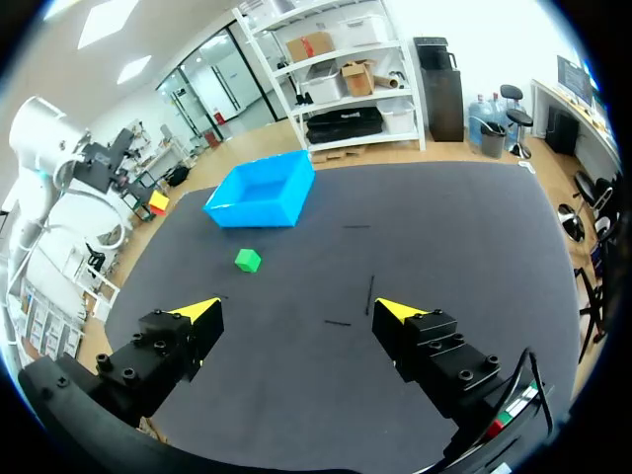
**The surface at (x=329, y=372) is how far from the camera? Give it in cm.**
Roughly 21.1 cm.

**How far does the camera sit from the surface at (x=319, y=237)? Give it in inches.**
About 14.3 in.

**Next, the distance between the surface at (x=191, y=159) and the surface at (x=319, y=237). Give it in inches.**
It comes to 174.1 in.

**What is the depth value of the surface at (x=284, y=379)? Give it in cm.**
It's roughly 22.1 cm from the lens.

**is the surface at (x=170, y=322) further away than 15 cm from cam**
No.

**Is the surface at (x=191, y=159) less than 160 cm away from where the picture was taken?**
No.

